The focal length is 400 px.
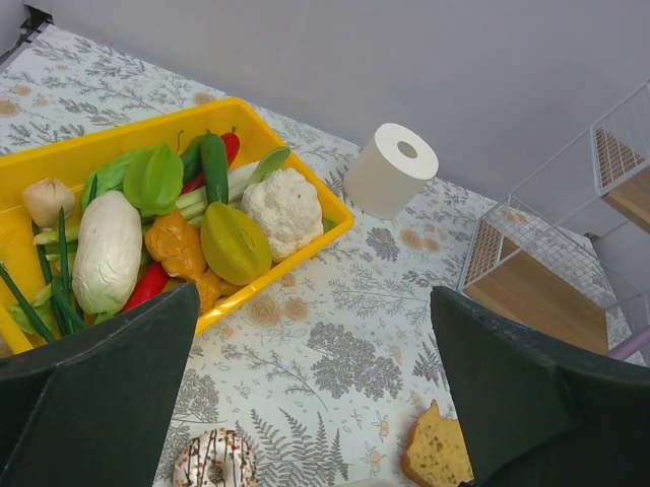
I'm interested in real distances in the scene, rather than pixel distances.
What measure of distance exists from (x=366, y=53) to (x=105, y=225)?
45.9 cm

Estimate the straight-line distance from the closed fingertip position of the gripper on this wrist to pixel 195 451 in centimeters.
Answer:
25.8

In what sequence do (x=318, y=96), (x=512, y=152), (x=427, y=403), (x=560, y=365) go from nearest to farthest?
(x=560, y=365) < (x=427, y=403) < (x=318, y=96) < (x=512, y=152)

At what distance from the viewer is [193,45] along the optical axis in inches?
23.88

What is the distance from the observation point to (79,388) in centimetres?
7.7

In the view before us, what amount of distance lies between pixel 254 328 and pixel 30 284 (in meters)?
0.22

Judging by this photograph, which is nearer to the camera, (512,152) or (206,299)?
(206,299)

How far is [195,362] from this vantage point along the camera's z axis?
1.309 ft

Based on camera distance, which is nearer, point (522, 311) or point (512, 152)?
point (522, 311)

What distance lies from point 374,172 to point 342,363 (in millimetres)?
272

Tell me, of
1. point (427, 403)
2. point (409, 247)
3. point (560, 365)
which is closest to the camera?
point (560, 365)

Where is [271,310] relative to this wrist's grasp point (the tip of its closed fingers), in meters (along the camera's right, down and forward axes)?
(-0.052, 0.056, 0.317)

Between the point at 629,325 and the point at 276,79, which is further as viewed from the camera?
the point at 629,325

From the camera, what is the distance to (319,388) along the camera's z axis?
439 millimetres

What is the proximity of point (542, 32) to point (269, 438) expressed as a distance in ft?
2.16

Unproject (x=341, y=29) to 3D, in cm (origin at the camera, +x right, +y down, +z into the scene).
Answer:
(3.7, -32.1, 58.3)

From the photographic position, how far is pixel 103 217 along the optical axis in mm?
368

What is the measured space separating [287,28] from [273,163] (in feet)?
0.84

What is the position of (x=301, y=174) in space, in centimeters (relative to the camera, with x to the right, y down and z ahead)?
(-2.0, -9.1, 49.5)

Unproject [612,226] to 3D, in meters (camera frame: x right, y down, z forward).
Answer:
(0.668, -0.046, 0.889)

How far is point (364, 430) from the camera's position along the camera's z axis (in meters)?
0.43

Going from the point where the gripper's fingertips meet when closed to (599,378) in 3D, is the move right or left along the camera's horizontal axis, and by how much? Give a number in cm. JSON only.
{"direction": "right", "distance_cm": 4.7}

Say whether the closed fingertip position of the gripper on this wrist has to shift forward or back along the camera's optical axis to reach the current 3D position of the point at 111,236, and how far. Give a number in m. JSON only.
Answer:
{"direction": "forward", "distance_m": 0.211}

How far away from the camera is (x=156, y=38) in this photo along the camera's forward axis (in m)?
0.60

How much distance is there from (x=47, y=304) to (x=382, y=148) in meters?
0.44

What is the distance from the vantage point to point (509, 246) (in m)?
0.72

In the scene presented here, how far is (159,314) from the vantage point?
0.12 meters
